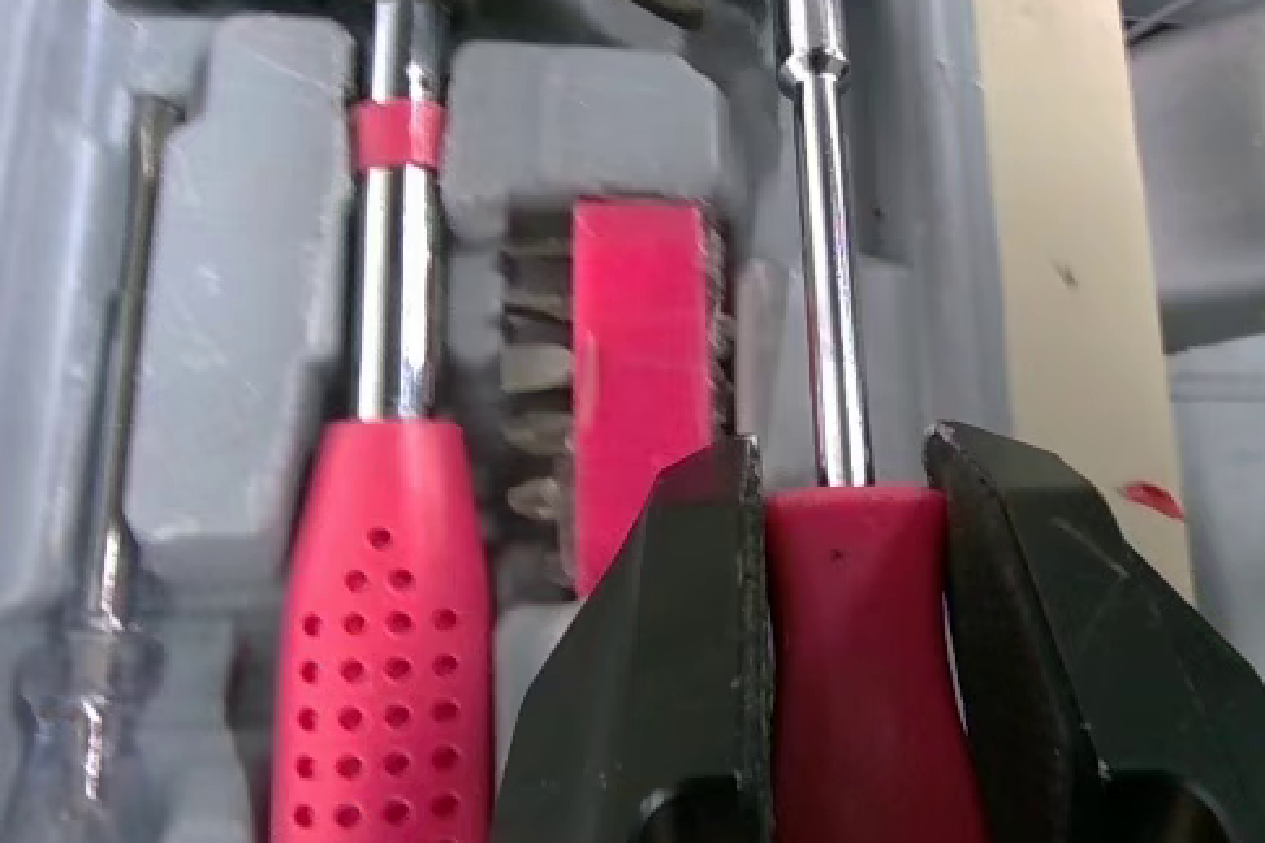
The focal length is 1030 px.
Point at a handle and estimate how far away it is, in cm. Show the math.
Pixel: (386, 654)
Edges: (279, 700), (490, 708)
Size in the image = √((490 - 279)² + (708 - 700)²) = 211 px
True size ≈ 2.1 cm
Distance from the camera = focal length × true size / size in the image = 1030 × 2.1 / 211 = 10.3 cm
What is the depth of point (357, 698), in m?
0.102
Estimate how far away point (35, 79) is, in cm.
11.3
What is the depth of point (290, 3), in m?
0.125
